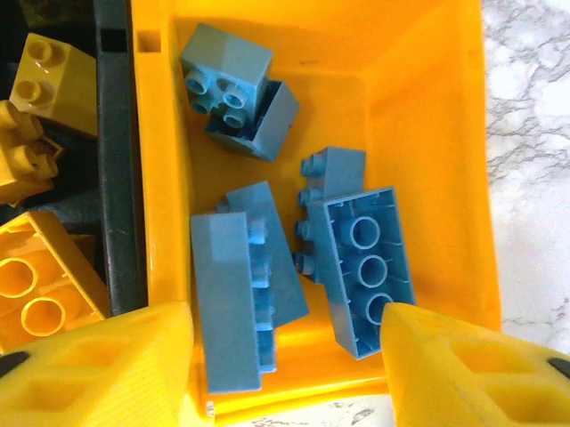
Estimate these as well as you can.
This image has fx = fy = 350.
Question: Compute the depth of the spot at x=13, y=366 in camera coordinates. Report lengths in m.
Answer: approximately 0.061 meters

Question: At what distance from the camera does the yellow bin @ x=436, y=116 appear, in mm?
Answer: approximately 139 millimeters

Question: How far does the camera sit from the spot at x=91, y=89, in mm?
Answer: approximately 147 millimeters

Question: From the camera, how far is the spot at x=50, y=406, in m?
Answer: approximately 0.061 meters

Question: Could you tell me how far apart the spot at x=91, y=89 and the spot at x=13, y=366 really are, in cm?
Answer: approximately 12.2 centimeters

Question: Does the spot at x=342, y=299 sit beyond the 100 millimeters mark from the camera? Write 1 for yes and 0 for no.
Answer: 1

